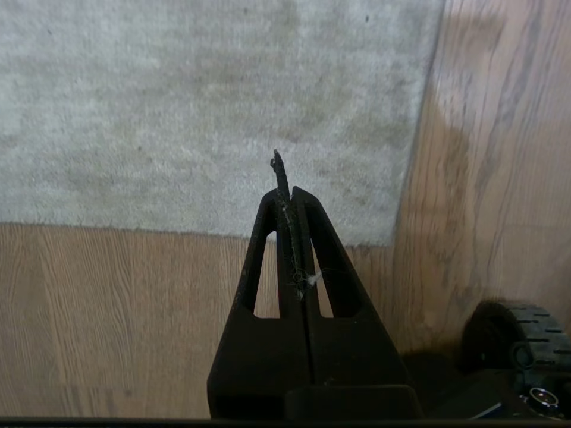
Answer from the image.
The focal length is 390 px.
Which object has the greater depth, the surface at (128, 348) or the surface at (354, 38)?

The surface at (128, 348)

At what distance from the camera does the surface at (185, 228) appear?

50.6 cm

Could you estimate how far the surface at (120, 52) is from the camera?

43.4 cm

